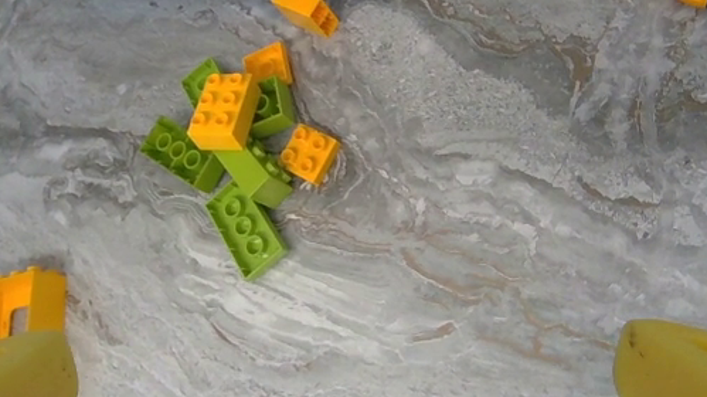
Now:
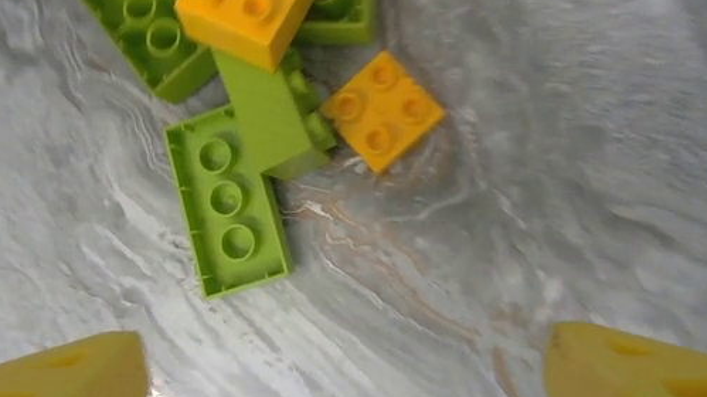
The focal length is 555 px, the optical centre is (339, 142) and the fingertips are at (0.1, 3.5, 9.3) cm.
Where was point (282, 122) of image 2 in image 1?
[253, 171]
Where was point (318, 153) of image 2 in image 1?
[279, 183]
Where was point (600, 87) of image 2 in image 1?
[411, 97]
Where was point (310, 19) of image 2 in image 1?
[256, 121]
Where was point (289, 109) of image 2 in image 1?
[255, 163]
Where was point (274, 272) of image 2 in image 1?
[277, 254]
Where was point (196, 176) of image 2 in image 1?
[226, 221]
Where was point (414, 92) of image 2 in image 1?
[318, 136]
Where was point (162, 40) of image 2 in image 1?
[191, 161]
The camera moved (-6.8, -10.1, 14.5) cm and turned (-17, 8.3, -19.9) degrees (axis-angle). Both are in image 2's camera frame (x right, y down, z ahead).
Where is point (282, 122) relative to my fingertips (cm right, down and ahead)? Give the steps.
Match in image 1: (253, 171)
Lens distortion: small
Without the rotation = (253, 171) rotated by (17, -8.3, 19.9) degrees = (189, -44)
Disparity in y = -44 - 122 = -166 px
Pixels from centre = -44 - 142 = -186 px
Depth = (focal length * move down - pixels from centre * move ahead) / disparity = (555 * (-10.1) - (-186) * 14.5) / (-166) = (-5605.5 - (-2697)) / (-166) = -2908.5 / (-166) = 17.5 cm
Right of the camera = (x - centre x) * depth / focal length = (282 - 339) * 17.5 / 555 = -1.8 cm
Down from the camera = (y - centre y) * depth / focal length = (122 - 142) * 17.5 / 555 = -0.6 cm
From the fingertips = (right, down, depth) - fingertips = (-1.8, -0.6, 17.5) - (0.1, 3.5, 9.3) = (-1.9, -4.1, 8.2) cm
Would closing now pinch that exact spot? no
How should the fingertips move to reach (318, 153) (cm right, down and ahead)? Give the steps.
Match in image 1: (279, 183)
Lens distortion: small
Without the rotation = (279, 183) rotated by (17, -8.3, 19.9) degrees = (212, -21)
Disparity in y = -21 - 153 = -174 px
Pixels from centre = -21 - 142 = -163 px
Depth = (focal length * move down - pixels from centre * move ahead) / disparity = (555 * (-10.1) - (-163) * 14.5) / (-174) = (-5605.5 - (-2363.5)) / (-174) = -3242 / (-174) = 18.6 cm
Right of the camera = (x - centre x) * depth / focal length = (318 - 339) * 18.6 / 555 = -0.7 cm
Down from the camera = (y - centre y) * depth / focal length = (153 - 142) * 18.6 / 555 = 0.4 cm
From the fingertips = (right, down, depth) - fingertips = (-0.7, 0.4, 18.6) - (0.1, 3.5, 9.3) = (-0.8, -3.1, 9.3) cm
Would closing now pinch that exact spot? no
